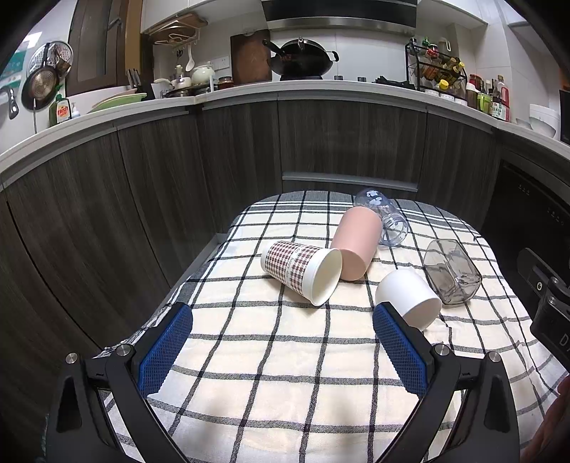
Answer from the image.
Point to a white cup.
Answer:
[408, 298]
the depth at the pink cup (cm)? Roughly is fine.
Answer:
approximately 28 cm
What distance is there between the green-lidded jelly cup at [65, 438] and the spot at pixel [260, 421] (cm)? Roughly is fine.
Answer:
not in frame
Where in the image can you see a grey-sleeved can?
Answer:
no grey-sleeved can in this image
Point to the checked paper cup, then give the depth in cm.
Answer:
[300, 271], 25 cm
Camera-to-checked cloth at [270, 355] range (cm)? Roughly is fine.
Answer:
approximately 21 cm
